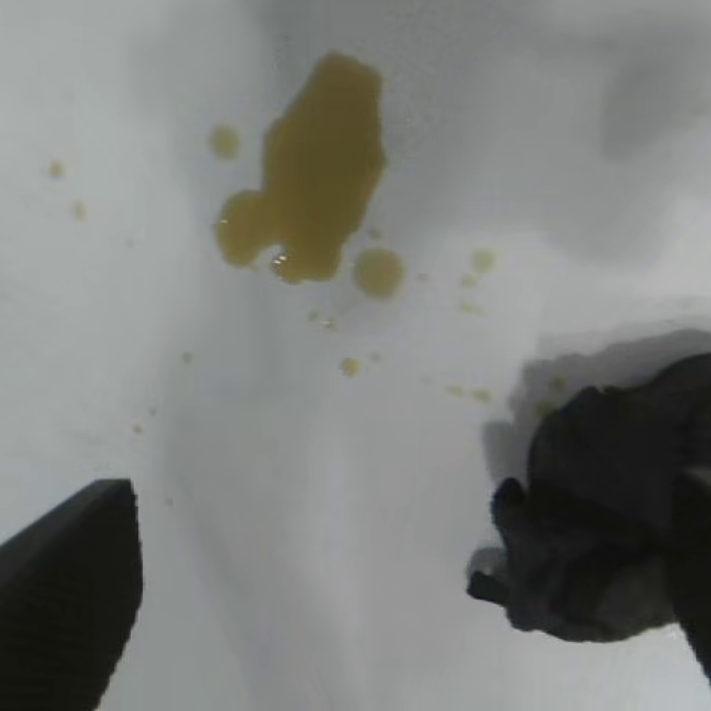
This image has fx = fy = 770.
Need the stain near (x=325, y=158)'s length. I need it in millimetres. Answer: Around 66 mm long.
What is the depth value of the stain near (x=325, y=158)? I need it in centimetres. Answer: It's about 25.0 cm away.
